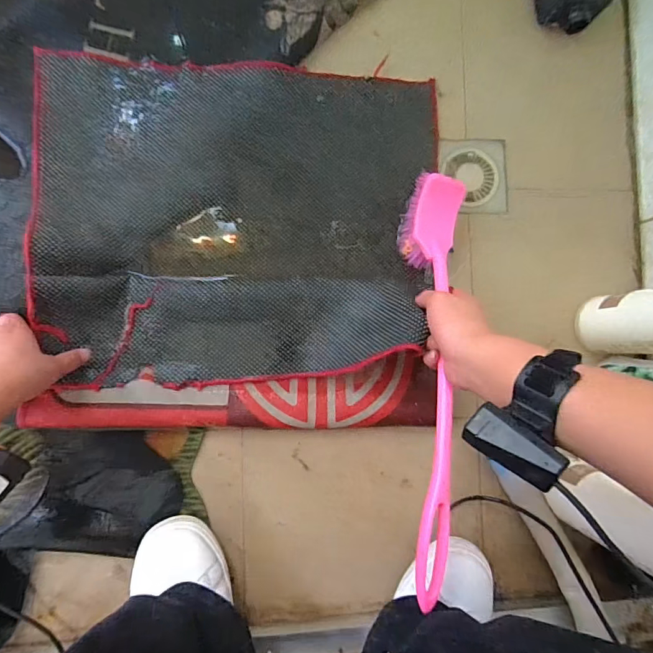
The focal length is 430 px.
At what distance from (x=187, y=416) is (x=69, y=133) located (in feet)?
1.172

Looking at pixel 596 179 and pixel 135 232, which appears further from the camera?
pixel 596 179

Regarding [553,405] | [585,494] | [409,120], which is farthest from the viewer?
[409,120]

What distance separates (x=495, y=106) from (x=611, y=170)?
185 millimetres

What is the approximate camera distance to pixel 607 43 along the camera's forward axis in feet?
1.927

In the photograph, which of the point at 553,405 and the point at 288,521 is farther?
the point at 288,521

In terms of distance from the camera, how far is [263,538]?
519mm

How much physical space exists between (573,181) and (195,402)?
575 mm

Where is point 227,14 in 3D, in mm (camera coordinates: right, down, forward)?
(-124, -394, 539)

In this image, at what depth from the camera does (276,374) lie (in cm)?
51.7

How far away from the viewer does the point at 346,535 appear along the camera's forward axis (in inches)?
20.98

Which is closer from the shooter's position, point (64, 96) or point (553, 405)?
point (553, 405)

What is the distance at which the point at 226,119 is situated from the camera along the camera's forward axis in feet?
1.713

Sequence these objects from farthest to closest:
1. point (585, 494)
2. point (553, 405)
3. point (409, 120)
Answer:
point (409, 120) > point (585, 494) > point (553, 405)

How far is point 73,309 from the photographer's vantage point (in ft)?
1.580

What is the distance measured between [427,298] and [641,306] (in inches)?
10.02

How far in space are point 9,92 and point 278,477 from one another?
561 mm

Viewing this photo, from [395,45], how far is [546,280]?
1.240 feet

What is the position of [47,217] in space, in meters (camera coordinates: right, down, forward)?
(-0.311, -0.121, 0.475)

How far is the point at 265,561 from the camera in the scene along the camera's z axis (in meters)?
0.519

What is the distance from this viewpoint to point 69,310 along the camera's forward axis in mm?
480

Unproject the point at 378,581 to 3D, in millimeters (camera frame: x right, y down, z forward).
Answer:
(66, 323, 539)

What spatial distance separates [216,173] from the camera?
0.524 metres
